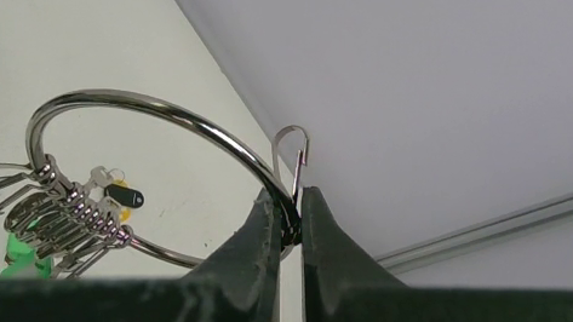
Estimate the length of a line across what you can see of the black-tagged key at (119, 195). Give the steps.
Real size ~ 4.5 cm
Edges: (105, 191), (143, 202)
Size in the image = sqrt((143 - 105)**2 + (202 - 191)**2) = 40 px
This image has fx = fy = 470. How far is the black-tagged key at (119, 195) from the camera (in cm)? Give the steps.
Distance = focal length * real size / size in the image = 470 * 4.5 / 40 = 52.9 cm
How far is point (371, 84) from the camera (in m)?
0.752
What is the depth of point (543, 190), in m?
0.728
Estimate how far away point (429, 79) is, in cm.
71.8
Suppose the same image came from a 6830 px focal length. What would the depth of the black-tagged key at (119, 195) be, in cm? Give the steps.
Distance = focal length * real size / size in the image = 6830 * 4.5 / 40 = 768.4 cm
